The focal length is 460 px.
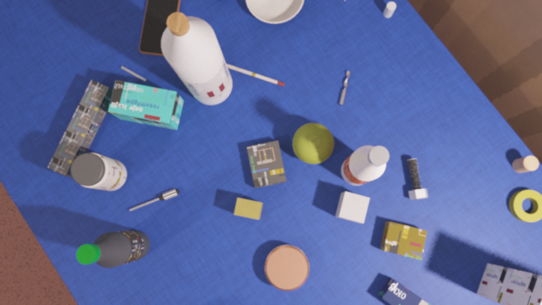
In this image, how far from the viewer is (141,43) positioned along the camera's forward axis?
0.972m

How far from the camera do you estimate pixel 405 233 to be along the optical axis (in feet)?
2.880

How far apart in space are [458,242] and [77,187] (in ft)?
2.524

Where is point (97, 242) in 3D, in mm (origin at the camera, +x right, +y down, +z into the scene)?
(-275, 143, 730)

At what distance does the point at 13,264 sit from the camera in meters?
1.544

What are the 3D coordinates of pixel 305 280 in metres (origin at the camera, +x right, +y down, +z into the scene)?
(0.066, 0.242, 0.873)

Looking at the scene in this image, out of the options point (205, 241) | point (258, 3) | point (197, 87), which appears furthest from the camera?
point (258, 3)

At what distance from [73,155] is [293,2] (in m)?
0.546

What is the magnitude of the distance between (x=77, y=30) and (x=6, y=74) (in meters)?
0.176

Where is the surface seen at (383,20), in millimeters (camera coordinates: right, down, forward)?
(237, -278, 973)

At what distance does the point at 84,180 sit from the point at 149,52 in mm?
308

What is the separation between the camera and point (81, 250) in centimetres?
69.5

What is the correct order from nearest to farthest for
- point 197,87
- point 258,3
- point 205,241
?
point 197,87, point 205,241, point 258,3

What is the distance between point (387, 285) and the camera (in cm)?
87.9

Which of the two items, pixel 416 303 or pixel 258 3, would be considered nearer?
pixel 416 303

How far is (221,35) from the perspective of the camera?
0.978 metres

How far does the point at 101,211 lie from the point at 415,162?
0.635 meters

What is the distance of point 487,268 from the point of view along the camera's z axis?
890mm

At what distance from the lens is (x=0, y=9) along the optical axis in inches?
39.38

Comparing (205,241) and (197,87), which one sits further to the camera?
(205,241)

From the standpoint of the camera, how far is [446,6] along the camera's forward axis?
1068mm

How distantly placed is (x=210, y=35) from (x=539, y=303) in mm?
640

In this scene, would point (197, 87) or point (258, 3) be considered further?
point (258, 3)
